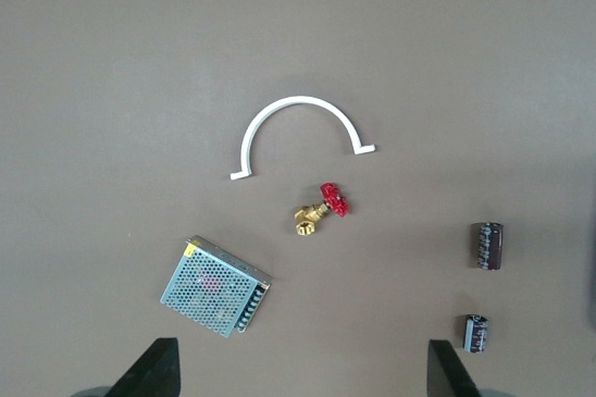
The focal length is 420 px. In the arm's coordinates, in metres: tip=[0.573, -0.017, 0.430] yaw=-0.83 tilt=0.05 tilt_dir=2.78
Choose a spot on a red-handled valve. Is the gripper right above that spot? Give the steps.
Red-handled valve: pixel (320, 211)
Going straight down, the gripper lands at: (337, 212)
Gap right in the image ≈ -0.023 m
Gap up in the image ≈ 0.006 m
Image right, in the arm's axes = (cos(yaw), sin(yaw)) = (cos(-0.83), sin(-0.83)) = (0.675, -0.738)
Image up, in the arm's axes = (-sin(yaw), cos(yaw)) = (0.738, 0.675)
Move = gap right · image right + gap up · image up = -0.023 · (0.675, -0.738) + 0.006 · (0.738, 0.675) = (-0.011, 0.021) m
Target = tip + move = (0.573, -0.017) + (-0.011, 0.021) = (0.562, 0.004) m
Distance to move = √((-0.011)² + 0.021²) = 0.024 m
Lined up (within 0.02 m)? 0.024 ≥ 0.02, so no
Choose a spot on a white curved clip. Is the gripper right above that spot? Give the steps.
White curved clip: pixel (297, 101)
Going straight down, the gripper lands at: (337, 212)
Gap right in the image ≈ -0.051 m
Gap up in the image ≈ 0.153 m
Image right, in the arm's axes = (cos(yaw), sin(yaw)) = (cos(-0.83), sin(-0.83)) = (0.675, -0.738)
Image up, in the arm's axes = (-sin(yaw), cos(yaw)) = (0.738, 0.675)
Move = gap right · image right + gap up · image up = -0.051 · (0.675, -0.738) + 0.153 · (0.738, 0.675) = (0.078, 0.141) m
Target = tip + move = (0.573, -0.017) + (0.078, 0.141) = (0.651, 0.124) m
Distance to move = √(0.078² + 0.141²) = 0.161 m
Lined up (within 0.02 m)? 0.161 ≥ 0.02, so no
